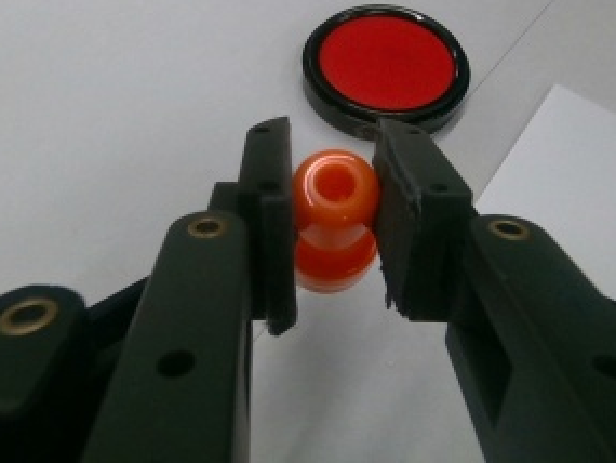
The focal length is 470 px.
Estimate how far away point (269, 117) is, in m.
0.191
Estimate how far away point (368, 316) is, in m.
0.150
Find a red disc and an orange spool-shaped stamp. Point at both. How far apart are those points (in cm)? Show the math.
Red disc: pixel (387, 65), depth ≈ 19.1 cm
Orange spool-shaped stamp: pixel (336, 187), depth ≈ 10.6 cm
Gap across the image ≈ 5.9 cm
Depth gap = 19.1 - 10.6 = 8.5 cm
Total distance = √(gap across the image² + depth gap²) = √(5.9² + 8.5²) = 10.3 cm
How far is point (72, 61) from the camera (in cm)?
20.4
